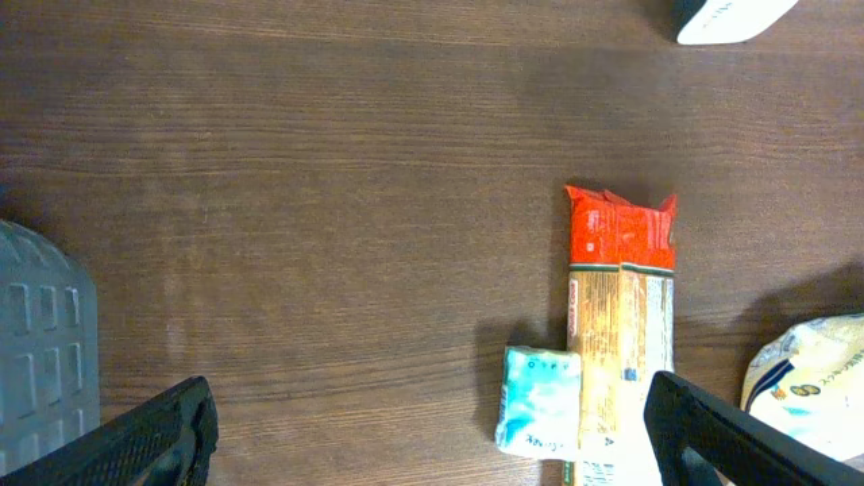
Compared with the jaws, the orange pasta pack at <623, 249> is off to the right.
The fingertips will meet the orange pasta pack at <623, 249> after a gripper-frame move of 14.3 cm to the right, 7.7 cm down and 22.5 cm forward.
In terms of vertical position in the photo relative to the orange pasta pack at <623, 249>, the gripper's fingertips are further down.
